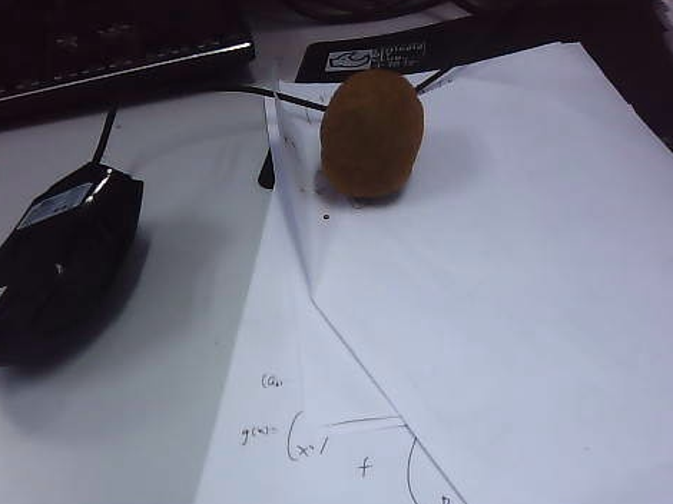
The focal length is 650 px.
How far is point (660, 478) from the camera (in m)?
0.218
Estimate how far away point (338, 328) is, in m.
0.284
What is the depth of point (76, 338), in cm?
29.8
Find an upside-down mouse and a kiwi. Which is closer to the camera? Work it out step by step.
Upside-down mouse: at (49, 267), depth ≈ 26.0 cm
Kiwi: at (374, 132), depth ≈ 31.4 cm
Comparison: 26.0 < 31.4
Closer: upside-down mouse
